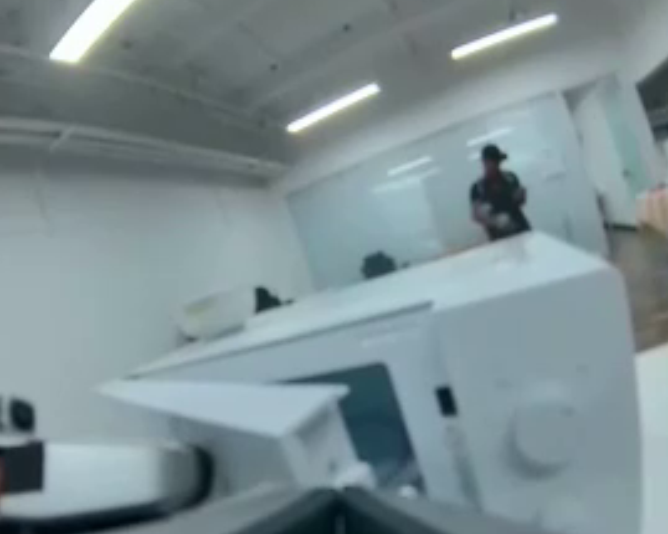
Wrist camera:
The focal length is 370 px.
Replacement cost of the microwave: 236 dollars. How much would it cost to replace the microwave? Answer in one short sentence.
Replacing the microwave would cost 236 dollars.

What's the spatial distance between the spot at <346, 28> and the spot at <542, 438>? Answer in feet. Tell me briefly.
17 feet or so.

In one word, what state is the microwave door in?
Open

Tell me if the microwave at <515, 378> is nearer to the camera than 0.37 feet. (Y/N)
N

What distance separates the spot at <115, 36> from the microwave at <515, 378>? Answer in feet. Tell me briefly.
Somewhere around 14 feet.

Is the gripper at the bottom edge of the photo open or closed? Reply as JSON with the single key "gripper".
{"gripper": "closed"}

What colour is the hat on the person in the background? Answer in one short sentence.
The person's hat is black.

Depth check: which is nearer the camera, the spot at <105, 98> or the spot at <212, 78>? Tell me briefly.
The spot at <105, 98>, I think.

